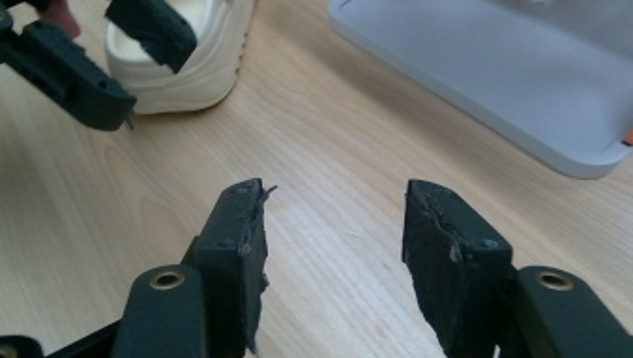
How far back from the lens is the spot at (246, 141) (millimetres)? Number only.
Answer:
274
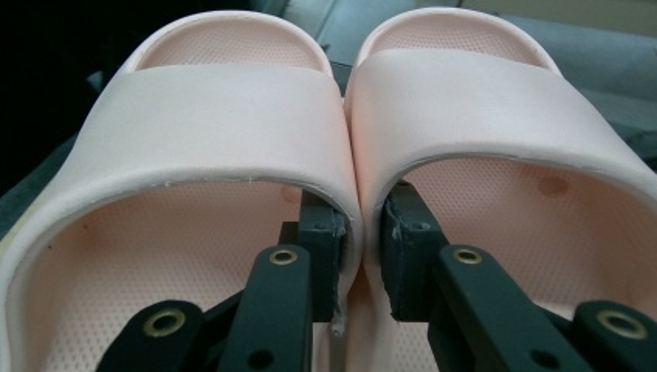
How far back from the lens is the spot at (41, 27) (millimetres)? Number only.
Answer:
1004
